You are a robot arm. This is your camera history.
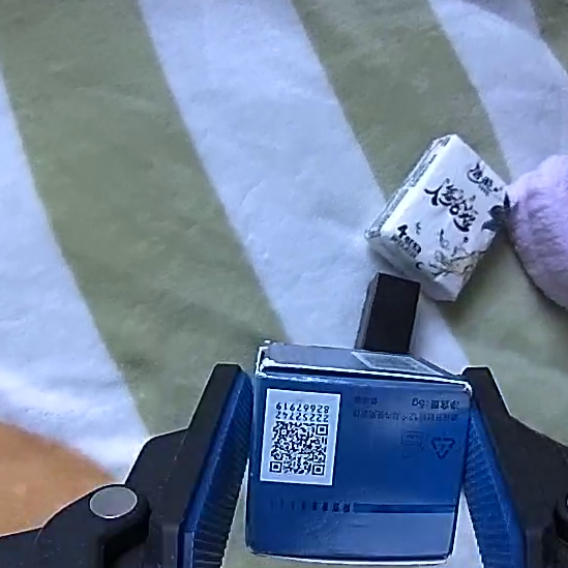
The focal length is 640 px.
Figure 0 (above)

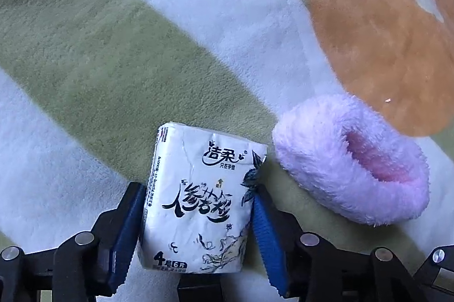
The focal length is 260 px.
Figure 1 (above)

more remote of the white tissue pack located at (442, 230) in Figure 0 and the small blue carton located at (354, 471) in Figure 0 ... the white tissue pack
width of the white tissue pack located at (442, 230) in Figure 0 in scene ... 5cm
